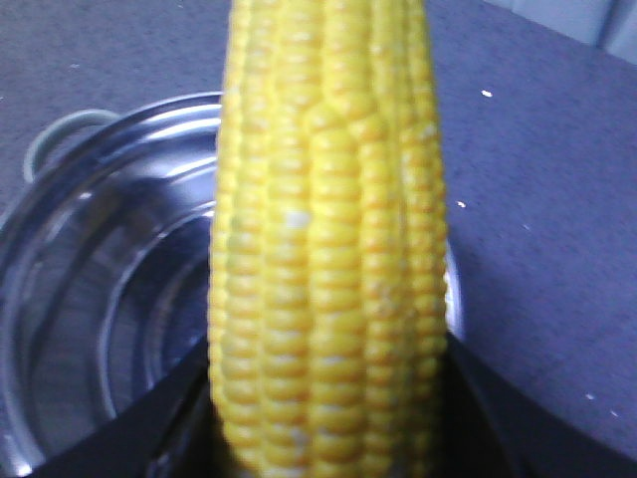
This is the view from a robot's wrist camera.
1. Depth estimate for the point at (434, 226), please.
8.5 cm
2. Estimate depth: the point at (511, 267).
36.9 cm
3. Length of the straight line joining the point at (235, 167) and the point at (604, 85)?
45.8 cm
4. Which of the point at (266, 155) and the point at (604, 85) is at the front, depth-wise?
The point at (266, 155)
